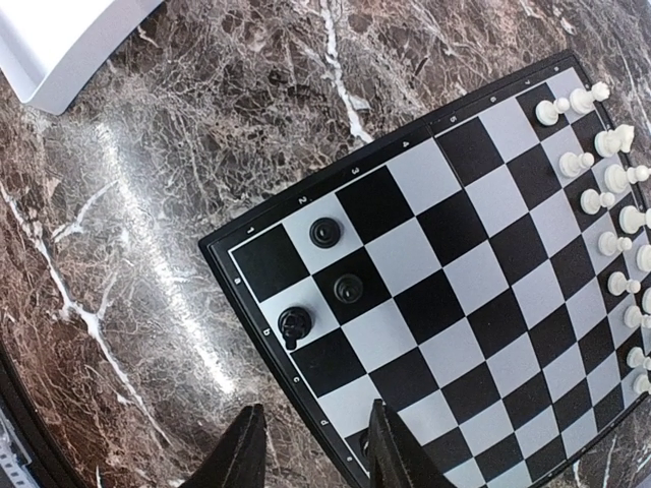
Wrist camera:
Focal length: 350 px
- Would the tool's pointing direction hit within 2 inches of the board near x=484, y=327? Answer in JSON.
- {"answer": false}
- Would the tool's pointing direction hit within 1.9 inches of the small black pawn near x=295, y=320? Answer in JSON.
- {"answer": true}
- Say how far the tool tip is from the white tray near x=55, y=41. In inches, please. Answer in JSON.
- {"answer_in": 12.7}
- Please estimate how far the board near x=484, y=327 lies ahead of the gripper tips along its pointing axis. In inches, please. Answer in JSON.
- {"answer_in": 3.1}
